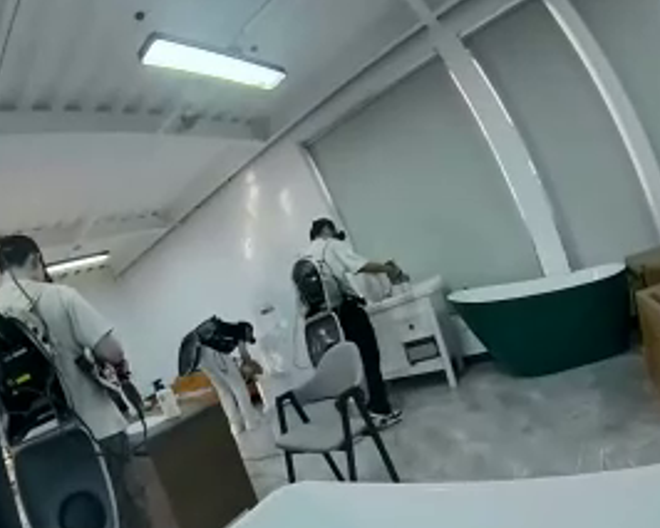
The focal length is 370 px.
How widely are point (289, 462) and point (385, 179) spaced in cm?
286.3

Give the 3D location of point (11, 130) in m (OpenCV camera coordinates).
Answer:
(-1.877, -0.998, 1.805)

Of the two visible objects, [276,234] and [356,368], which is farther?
[276,234]

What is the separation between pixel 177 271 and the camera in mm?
5050

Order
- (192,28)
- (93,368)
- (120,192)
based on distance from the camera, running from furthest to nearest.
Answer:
1. (120,192)
2. (192,28)
3. (93,368)

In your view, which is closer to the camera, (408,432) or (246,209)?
(408,432)

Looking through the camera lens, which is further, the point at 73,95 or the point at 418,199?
the point at 418,199

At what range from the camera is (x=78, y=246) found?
12.739 feet

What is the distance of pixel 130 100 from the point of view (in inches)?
102.10

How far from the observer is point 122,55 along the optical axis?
2141mm

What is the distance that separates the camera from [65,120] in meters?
2.170

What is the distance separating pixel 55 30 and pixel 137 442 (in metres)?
2.264

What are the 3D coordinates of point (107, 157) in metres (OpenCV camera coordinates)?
(-1.930, -1.092, 3.082)

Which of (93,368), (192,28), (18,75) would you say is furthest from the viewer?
(192,28)

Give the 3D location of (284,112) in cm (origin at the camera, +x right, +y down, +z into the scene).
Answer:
(-39.1, -155.6, 395.4)

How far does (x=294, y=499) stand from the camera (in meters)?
0.916

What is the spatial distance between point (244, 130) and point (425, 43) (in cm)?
186.4

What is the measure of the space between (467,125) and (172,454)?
349.7 centimetres

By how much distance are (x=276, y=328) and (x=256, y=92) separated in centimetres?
252.9

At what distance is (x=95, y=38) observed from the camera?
187.7 centimetres

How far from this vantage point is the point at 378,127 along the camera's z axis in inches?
153.49

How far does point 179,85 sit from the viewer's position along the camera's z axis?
2.783 m

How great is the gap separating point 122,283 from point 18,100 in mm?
3624
